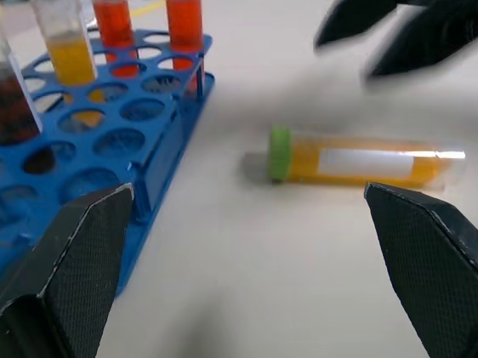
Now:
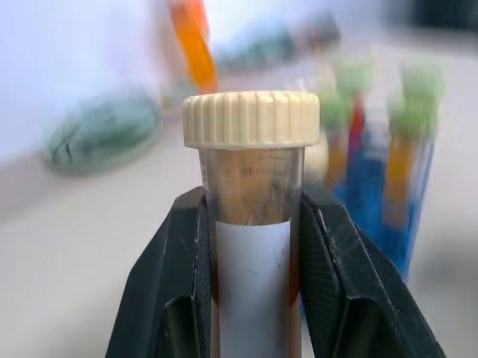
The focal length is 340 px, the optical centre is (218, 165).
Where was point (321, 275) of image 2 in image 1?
on the gripper
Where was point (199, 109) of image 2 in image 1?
moved
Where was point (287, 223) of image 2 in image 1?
moved
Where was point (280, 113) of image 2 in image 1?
moved
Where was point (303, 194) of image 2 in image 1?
on the gripper
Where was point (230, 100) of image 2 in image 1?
moved
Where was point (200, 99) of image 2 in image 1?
moved
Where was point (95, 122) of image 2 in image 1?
out of view
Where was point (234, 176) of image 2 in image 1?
moved
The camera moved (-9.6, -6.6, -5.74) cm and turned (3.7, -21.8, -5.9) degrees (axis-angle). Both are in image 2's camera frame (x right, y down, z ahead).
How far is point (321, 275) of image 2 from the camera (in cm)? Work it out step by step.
Match in image 1: it moves with the camera, so can't triangulate
Depth by eye: about 6.7 cm
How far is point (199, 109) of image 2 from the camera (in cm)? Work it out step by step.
Match in image 1: it moved, so can't triangulate
Depth by eye: about 7.4 cm
